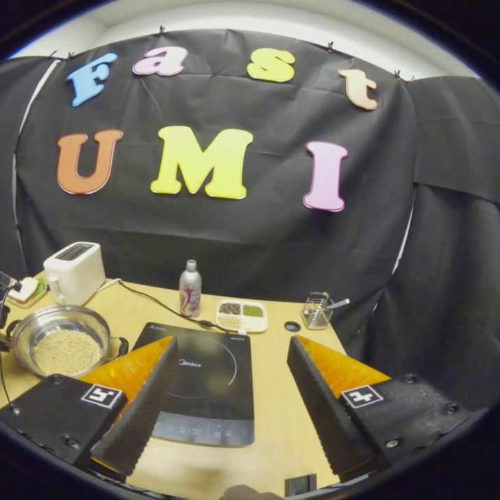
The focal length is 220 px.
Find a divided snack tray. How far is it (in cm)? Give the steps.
Position in the image: (239, 313)
Opposite edges: (217, 313), (266, 318)
Span in pixels = √((266 − 217)² + (318 − 313)²) = 49 px
True span ≈ 15.8 cm
Distance = focal length × true span ÷ span in pixels = 220 × 15.8 ÷ 49 = 70.9 cm
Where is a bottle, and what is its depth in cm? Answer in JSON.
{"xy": [190, 278], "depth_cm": 61.9}
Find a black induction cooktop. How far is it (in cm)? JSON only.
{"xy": [205, 417], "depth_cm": 27.7}
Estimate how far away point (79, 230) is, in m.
0.83
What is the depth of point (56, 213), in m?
0.79
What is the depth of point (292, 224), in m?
0.83
